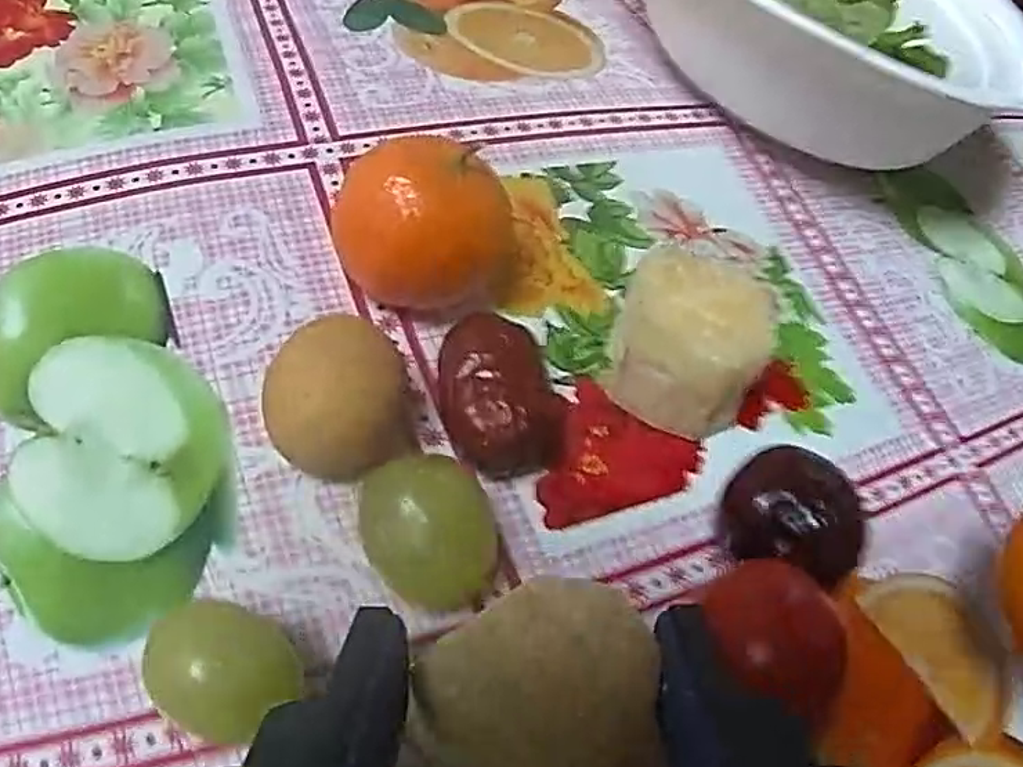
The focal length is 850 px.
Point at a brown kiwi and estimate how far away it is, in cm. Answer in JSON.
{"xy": [336, 394], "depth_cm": 13.9}
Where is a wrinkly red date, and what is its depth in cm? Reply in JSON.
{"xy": [491, 391], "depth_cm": 15.4}
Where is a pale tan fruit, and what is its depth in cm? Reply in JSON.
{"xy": [537, 698], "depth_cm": 10.9}
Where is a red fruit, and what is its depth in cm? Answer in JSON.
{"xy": [774, 643], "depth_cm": 12.4}
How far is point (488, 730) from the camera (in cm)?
11.0
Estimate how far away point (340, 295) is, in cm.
17.6
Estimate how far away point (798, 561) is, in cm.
14.7
